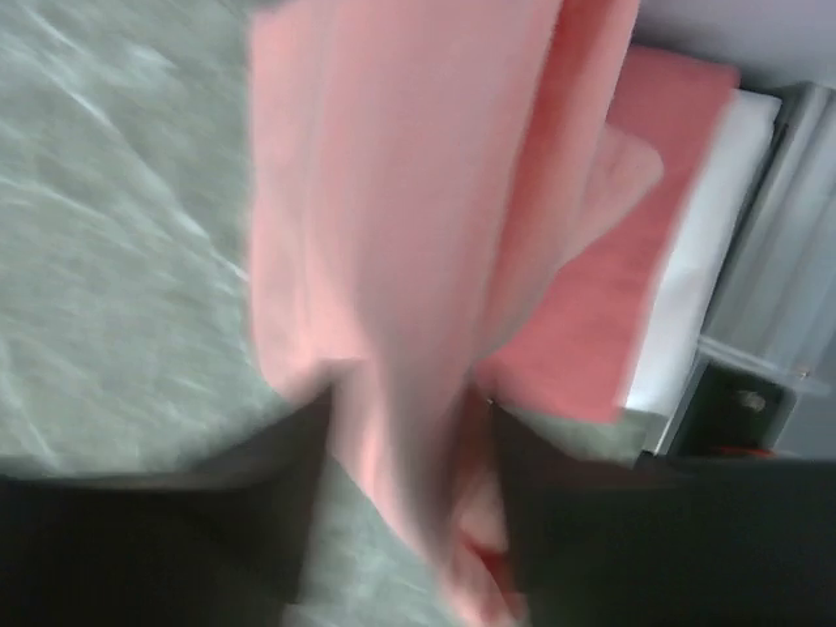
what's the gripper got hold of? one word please cloth
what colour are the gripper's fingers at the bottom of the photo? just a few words black or very dark
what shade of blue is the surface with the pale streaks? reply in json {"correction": "the streaked surface isn't blue", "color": "grey-green"}
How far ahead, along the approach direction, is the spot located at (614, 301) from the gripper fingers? Around 11.9 cm to go.
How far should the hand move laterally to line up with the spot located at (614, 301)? 11.5 cm to the right to line up with the spot located at (614, 301).
